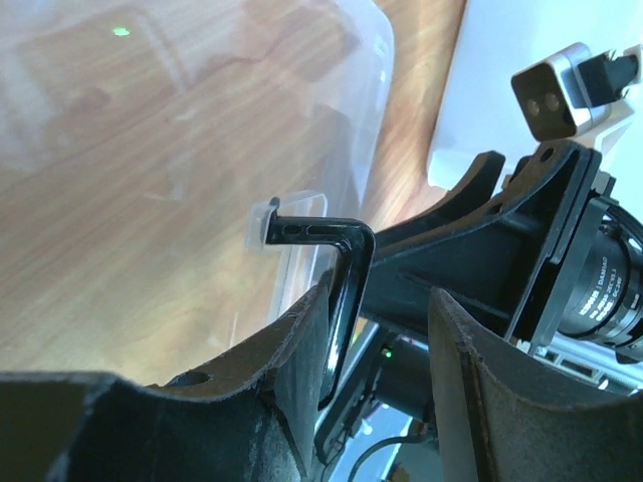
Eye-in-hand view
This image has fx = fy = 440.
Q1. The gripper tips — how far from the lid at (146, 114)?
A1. 8.7 cm

